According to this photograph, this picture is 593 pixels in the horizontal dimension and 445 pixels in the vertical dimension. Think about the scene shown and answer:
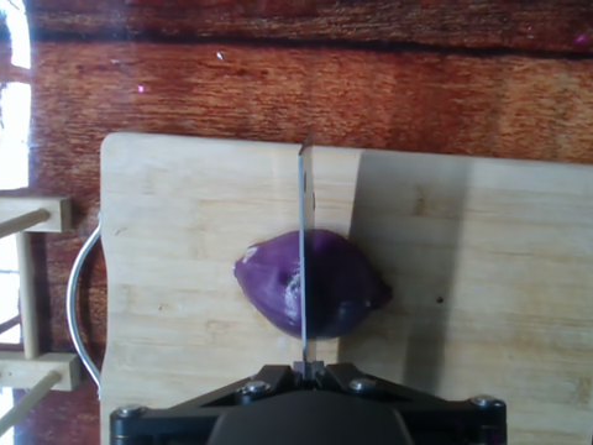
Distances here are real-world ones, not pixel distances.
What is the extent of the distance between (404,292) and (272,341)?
3.69 inches

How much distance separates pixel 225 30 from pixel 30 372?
26.4cm

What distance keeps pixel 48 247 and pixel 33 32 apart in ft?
0.461

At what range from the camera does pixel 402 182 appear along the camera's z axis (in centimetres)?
34.9

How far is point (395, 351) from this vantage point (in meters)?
0.368

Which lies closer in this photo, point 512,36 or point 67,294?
point 512,36

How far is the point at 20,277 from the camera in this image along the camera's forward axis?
387mm

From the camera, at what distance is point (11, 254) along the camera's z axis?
0.392 metres

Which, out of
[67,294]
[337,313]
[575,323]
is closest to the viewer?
[337,313]

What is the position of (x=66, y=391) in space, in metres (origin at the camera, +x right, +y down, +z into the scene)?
(-0.157, 0.115, 0.392)

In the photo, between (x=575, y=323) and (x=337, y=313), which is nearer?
(x=337, y=313)

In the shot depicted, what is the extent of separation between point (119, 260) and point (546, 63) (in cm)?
30.1

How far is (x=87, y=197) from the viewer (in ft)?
1.251

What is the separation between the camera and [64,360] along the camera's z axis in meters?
0.391

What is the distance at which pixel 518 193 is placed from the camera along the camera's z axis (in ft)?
1.131

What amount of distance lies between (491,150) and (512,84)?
0.043m

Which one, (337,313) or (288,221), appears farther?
(288,221)

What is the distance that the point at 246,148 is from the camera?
353mm

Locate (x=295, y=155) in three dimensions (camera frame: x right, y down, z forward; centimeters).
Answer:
(0.0, -4.3, 35.2)

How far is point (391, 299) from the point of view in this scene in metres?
0.357

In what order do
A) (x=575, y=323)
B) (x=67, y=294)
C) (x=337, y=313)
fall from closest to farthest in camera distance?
(x=337, y=313) < (x=575, y=323) < (x=67, y=294)

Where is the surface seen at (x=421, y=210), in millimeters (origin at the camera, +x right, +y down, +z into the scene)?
(80, -7, 351)

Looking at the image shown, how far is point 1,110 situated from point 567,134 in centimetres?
36.8
